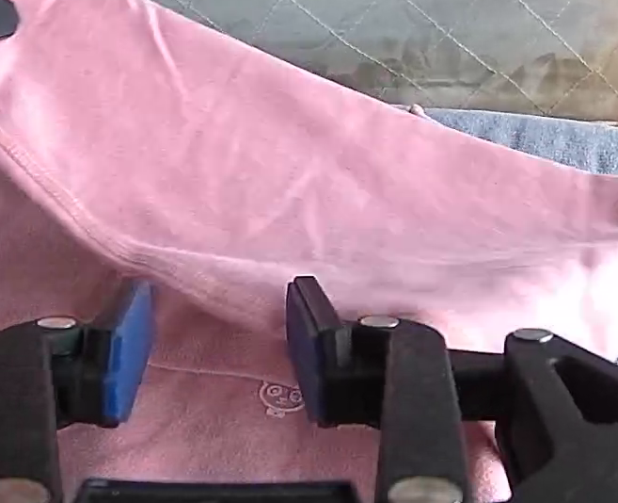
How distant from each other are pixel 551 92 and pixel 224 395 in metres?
0.372

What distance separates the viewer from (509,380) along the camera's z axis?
90 mm

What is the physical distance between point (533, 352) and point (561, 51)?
42.9cm

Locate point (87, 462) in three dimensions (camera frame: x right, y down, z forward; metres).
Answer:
(-0.068, 0.070, 0.211)

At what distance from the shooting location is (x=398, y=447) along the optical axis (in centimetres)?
7.0

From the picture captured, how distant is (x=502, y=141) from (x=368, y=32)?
0.613 feet

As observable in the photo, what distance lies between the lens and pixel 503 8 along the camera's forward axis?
1.470 ft

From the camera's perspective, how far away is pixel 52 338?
9.1 centimetres

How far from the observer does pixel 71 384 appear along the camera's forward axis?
9.3cm

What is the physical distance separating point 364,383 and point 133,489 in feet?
0.147

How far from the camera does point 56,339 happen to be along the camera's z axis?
3.62 inches

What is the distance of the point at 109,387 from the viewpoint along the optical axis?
0.094 metres

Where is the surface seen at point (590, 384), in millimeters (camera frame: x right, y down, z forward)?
(37, 18, 86)

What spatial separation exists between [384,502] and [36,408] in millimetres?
38

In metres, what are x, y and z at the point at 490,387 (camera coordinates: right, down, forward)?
(0.025, 0.019, 0.095)

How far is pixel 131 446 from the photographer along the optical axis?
21.5 centimetres

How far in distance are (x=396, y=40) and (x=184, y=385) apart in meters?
0.330

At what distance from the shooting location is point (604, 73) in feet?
1.545
